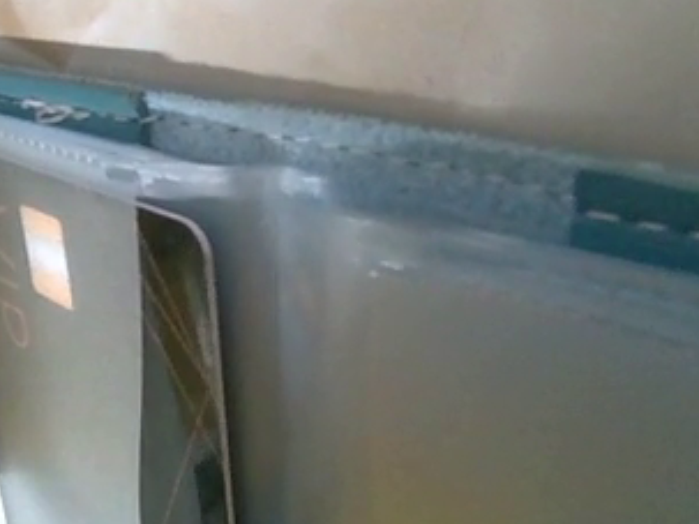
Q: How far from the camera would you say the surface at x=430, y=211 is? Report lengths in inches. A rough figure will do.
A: 3 inches
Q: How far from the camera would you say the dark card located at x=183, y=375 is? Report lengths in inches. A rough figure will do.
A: 4 inches
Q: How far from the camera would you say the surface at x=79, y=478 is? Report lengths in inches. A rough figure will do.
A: 4 inches
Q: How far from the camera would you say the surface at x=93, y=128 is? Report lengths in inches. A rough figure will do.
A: 4 inches
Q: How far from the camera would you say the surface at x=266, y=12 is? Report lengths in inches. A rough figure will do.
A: 3 inches
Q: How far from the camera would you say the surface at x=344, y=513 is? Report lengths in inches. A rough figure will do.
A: 3 inches
